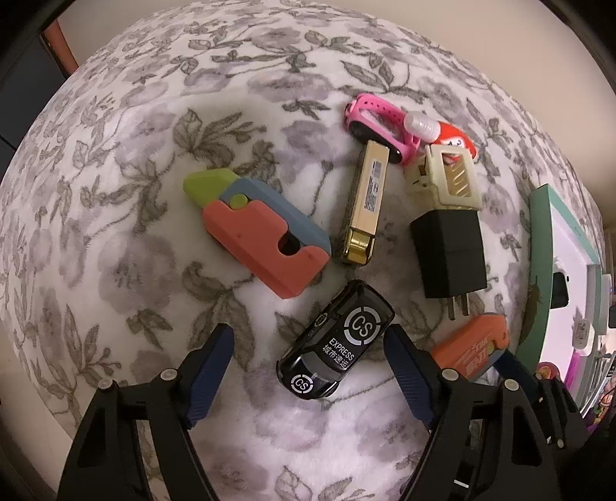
(1) How far is pixel x=412, y=298 from me, looking through this camera, in mm?
Solution: Roughly 139 millimetres.
(2) Could you check which is nearer to the camera, pixel x=218, y=168 or pixel x=267, y=429?
Solution: Pixel x=267, y=429.
(3) Let me know the depth of pixel x=404, y=422. Measure in mm.
Solution: Roughly 125 millimetres.
(4) Need depth of pixel x=451, y=177 from the camera. Measure in mm.
Solution: Roughly 134 millimetres.
(5) What is the distance between pixel x=412, y=298 and pixel x=404, y=422, measured point to point, in mm?
Solution: Roughly 87 millimetres.
(6) In three-dimensional space, how far apart are pixel x=218, y=168 and pixel x=451, y=177, in mm?
Solution: Roughly 161 millimetres.
(7) How far is it from pixel x=190, y=104 over to pixel x=267, y=429, in mm?
Solution: Roughly 257 millimetres.
(8) At what distance from the camera does pixel x=190, y=104 appear, in mm?
Solution: Roughly 154 millimetres.
